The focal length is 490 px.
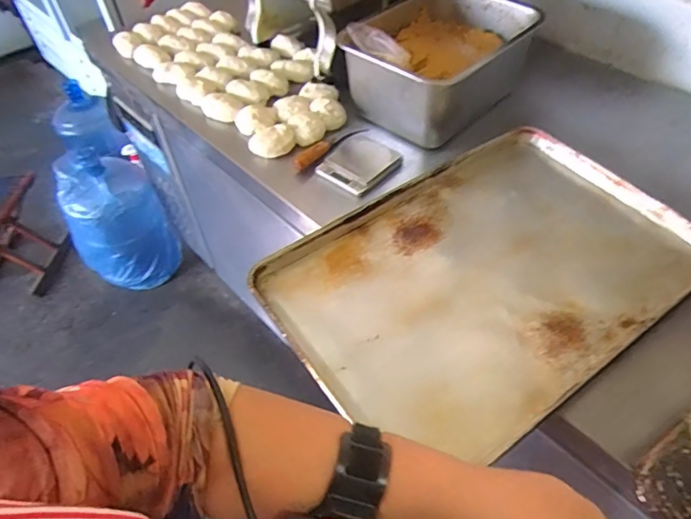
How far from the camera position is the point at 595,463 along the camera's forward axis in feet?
1.852

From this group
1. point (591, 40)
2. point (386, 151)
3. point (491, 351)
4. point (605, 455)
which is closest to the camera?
point (605, 455)

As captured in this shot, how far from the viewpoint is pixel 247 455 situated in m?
0.315

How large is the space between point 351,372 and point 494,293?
236mm

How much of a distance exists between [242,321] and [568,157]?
1.141 m

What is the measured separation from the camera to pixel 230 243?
4.853ft

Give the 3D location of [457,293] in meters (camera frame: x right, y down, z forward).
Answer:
(0.161, 0.049, 0.698)

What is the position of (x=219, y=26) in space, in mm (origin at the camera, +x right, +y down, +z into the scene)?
(-310, -574, 1237)

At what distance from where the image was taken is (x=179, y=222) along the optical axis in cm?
156.9

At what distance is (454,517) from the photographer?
1.025 ft

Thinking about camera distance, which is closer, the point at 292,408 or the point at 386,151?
the point at 292,408

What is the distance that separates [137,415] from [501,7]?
102.3 cm

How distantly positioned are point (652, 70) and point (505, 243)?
65.5 centimetres

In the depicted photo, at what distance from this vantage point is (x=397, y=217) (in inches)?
31.53

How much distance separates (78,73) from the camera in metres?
2.317

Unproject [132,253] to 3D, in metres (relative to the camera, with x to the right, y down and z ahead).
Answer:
(-0.688, -0.019, 1.614)

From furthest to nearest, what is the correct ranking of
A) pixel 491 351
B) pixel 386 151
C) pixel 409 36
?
pixel 409 36 → pixel 386 151 → pixel 491 351

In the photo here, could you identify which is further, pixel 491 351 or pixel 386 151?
pixel 386 151

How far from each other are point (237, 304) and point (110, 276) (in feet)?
1.482

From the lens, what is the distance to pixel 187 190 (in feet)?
4.629

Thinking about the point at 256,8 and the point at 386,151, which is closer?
the point at 386,151

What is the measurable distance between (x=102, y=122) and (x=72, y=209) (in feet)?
1.544

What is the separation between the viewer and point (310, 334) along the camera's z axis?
2.153 ft
